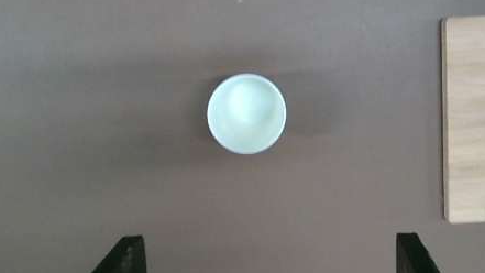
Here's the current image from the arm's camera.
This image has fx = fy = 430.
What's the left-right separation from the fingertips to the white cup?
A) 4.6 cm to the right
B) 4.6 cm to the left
B) 4.6 cm to the left
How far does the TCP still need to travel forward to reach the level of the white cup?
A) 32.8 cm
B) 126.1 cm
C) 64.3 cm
A) 32.8 cm
